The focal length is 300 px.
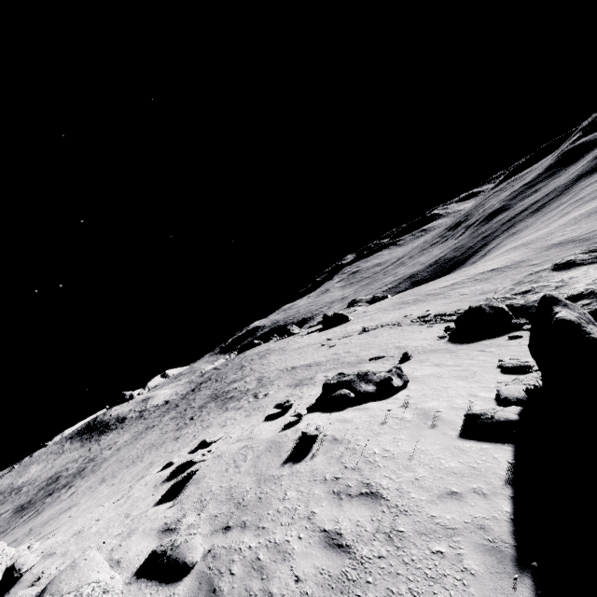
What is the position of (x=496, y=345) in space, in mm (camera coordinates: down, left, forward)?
(2398, -10091, 15195)

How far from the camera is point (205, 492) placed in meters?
7.55

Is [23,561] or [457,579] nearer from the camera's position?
[457,579]

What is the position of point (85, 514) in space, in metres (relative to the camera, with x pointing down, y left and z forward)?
(6.54, 6.46, 9.05)

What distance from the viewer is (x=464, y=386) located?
9727mm

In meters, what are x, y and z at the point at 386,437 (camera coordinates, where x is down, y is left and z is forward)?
(3.38, -2.15, 7.28)

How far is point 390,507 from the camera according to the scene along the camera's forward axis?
509 cm

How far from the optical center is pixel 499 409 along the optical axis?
6.82 metres

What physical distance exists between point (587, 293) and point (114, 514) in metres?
23.8

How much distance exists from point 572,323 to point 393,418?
457 cm

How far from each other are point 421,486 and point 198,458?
6211mm

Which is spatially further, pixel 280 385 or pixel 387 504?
pixel 280 385

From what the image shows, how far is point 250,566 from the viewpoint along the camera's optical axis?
4.68m

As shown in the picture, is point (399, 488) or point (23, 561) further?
point (23, 561)

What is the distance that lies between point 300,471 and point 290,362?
74.9ft

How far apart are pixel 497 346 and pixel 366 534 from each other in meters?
13.6

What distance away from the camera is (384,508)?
16.7 feet

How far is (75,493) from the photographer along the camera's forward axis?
19.3m

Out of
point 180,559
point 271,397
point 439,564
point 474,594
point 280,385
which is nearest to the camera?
point 474,594

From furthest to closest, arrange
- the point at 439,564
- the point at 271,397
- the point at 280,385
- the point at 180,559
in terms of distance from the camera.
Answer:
the point at 280,385
the point at 271,397
the point at 180,559
the point at 439,564

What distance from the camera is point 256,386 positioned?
80.7 feet

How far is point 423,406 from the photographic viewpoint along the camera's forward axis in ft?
28.0

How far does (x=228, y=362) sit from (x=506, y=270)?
5425cm
